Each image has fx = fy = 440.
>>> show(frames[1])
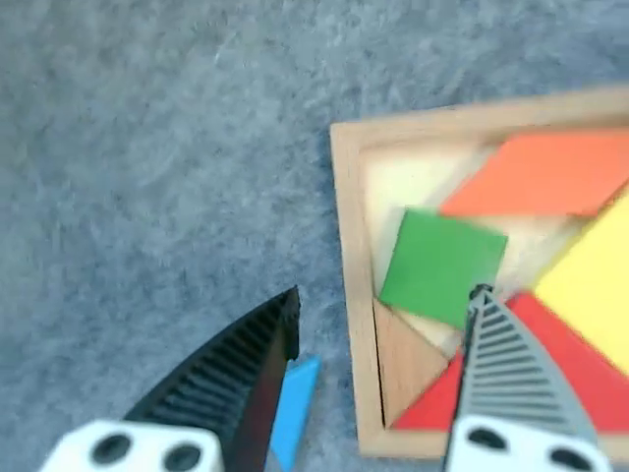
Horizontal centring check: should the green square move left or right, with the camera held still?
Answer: left
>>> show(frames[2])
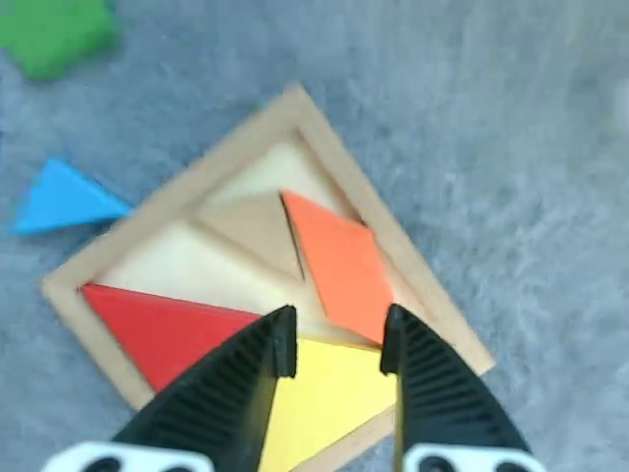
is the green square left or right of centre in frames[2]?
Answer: left
